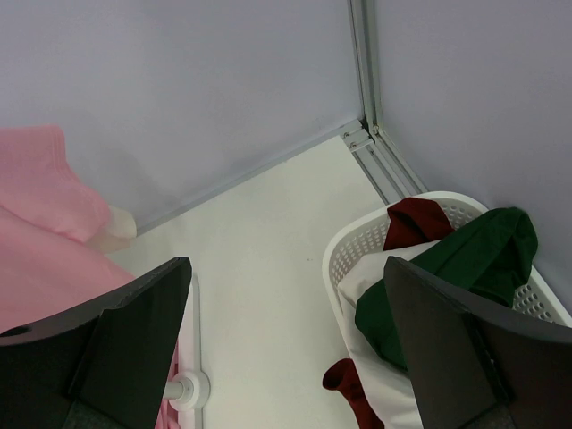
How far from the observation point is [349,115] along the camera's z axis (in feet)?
2.301

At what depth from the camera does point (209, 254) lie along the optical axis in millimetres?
655

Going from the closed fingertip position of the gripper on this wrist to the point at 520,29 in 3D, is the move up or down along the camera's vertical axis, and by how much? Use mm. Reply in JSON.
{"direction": "up", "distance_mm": 178}

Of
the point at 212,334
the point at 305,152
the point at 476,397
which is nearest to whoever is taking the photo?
the point at 476,397

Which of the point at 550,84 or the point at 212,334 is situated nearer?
the point at 550,84

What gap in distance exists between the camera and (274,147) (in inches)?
27.46

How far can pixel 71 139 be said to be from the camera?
0.523 metres

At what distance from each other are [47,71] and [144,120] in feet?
0.444

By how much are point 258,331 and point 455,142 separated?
1.338 ft

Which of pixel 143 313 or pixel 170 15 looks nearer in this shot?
pixel 143 313

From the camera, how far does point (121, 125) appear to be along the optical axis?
53.5cm

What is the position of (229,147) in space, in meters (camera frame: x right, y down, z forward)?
(-0.112, -0.133, 0.652)

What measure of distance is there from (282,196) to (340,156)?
0.441ft

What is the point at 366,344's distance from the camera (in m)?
0.426

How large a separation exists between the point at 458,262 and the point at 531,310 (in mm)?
126

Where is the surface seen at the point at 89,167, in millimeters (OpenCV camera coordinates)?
(-331, -84, 575)

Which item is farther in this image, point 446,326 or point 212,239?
point 212,239

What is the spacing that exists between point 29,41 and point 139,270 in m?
0.414

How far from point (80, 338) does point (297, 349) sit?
49.5cm

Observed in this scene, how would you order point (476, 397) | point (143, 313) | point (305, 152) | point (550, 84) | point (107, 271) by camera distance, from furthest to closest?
point (305, 152), point (107, 271), point (550, 84), point (143, 313), point (476, 397)

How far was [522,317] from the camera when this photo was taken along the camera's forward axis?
3.25 inches

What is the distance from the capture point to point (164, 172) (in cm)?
64.3

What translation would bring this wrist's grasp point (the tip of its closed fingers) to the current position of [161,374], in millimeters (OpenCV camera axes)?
(-42, 34, -31)

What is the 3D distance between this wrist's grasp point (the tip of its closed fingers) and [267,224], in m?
0.502

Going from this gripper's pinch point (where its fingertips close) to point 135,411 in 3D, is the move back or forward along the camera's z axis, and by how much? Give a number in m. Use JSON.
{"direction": "back", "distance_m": 0.051}

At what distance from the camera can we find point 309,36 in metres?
0.532

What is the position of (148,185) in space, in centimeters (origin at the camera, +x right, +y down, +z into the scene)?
(-26.4, -6.2, 65.5)
